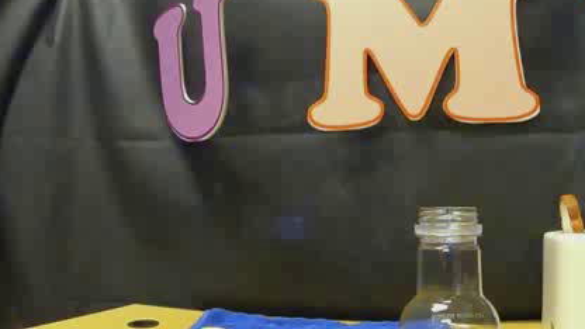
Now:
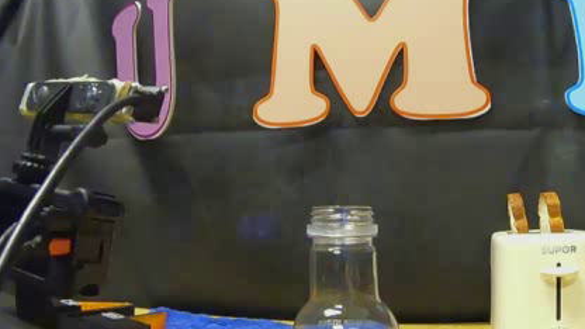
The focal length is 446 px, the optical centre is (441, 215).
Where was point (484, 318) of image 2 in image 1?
[535, 315]
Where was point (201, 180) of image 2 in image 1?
[252, 182]
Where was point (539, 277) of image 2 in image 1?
out of view
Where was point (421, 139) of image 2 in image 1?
[473, 143]
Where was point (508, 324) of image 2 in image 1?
[567, 319]
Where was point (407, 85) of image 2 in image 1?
[458, 89]
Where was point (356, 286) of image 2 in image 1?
[462, 282]
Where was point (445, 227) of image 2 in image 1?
[499, 227]
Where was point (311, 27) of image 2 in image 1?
[363, 31]
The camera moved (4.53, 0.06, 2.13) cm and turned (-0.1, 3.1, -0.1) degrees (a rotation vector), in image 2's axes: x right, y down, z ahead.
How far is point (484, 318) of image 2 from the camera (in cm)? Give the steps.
In image 1: (535, 315)
Lens distortion: too large to triangulate
Depth ≈ 70.9 cm
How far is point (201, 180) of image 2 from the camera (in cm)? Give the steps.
In image 1: (252, 182)
Lens distortion: too large to triangulate
Depth ≈ 67.9 cm
